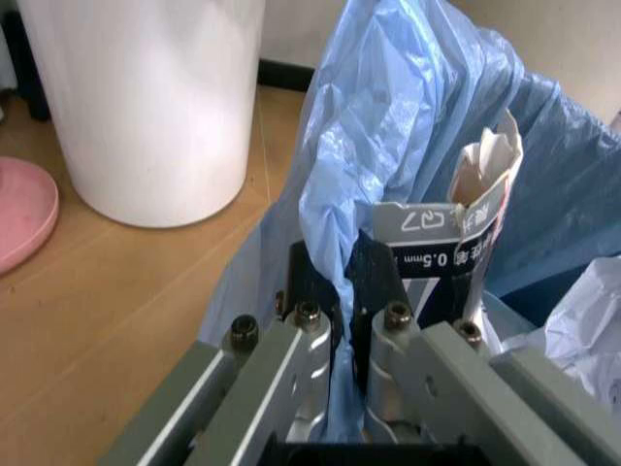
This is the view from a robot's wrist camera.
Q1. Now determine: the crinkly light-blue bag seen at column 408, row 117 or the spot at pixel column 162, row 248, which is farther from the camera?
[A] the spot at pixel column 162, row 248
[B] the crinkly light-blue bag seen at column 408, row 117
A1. [A] the spot at pixel column 162, row 248

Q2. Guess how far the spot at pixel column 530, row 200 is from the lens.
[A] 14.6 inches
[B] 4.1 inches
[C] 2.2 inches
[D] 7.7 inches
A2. [D] 7.7 inches

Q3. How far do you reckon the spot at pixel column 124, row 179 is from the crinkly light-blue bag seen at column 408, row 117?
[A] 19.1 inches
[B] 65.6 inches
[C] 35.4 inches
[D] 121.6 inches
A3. [A] 19.1 inches

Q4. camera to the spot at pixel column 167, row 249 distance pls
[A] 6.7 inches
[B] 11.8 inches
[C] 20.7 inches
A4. [C] 20.7 inches

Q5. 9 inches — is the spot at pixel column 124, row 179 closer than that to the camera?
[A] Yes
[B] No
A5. [B] No

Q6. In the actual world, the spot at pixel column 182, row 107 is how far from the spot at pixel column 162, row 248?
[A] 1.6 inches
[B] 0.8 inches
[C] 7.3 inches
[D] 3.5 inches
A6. [C] 7.3 inches

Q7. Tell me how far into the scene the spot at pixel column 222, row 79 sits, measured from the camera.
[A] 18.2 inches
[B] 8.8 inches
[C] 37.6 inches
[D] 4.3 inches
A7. [A] 18.2 inches

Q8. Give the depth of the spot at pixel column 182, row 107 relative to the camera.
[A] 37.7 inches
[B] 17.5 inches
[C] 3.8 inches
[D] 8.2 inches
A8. [B] 17.5 inches

